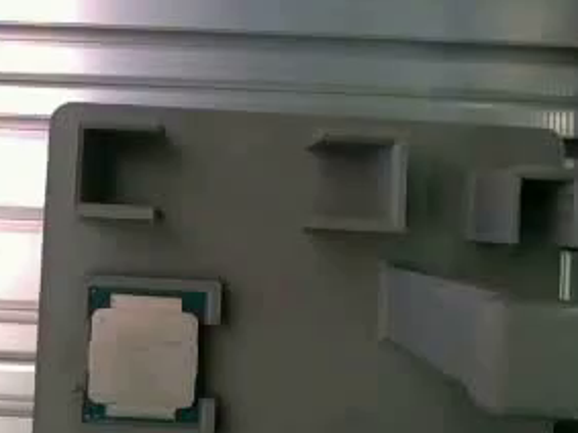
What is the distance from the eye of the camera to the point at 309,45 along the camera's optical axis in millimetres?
353

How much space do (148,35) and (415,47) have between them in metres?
0.116

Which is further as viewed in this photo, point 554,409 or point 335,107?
point 335,107

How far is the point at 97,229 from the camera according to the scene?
13.13 inches

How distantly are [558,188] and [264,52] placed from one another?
131 millimetres

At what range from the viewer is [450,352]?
0.266m

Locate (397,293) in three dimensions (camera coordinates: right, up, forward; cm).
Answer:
(4.2, -3.0, 33.0)

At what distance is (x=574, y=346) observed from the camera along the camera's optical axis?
0.698ft

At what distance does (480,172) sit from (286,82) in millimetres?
89

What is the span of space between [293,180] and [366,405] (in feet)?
0.325

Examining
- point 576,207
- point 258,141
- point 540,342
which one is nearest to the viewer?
point 540,342

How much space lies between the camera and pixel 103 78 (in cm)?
34.1

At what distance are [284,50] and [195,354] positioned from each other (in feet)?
0.441

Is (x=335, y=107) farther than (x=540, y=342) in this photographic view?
Yes

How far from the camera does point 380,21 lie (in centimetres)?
35.6

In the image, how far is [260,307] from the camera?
34.3cm

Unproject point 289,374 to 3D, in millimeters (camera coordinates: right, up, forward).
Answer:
(-1, -66, 345)

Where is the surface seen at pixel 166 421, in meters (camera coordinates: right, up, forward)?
(-0.050, -0.083, 0.328)

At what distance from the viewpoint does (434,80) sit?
1.181 ft

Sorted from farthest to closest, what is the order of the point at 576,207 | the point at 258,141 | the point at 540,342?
the point at 258,141
the point at 576,207
the point at 540,342

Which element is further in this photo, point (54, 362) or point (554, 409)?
point (54, 362)

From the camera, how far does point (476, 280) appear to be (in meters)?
0.356

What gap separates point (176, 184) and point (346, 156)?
2.84 inches
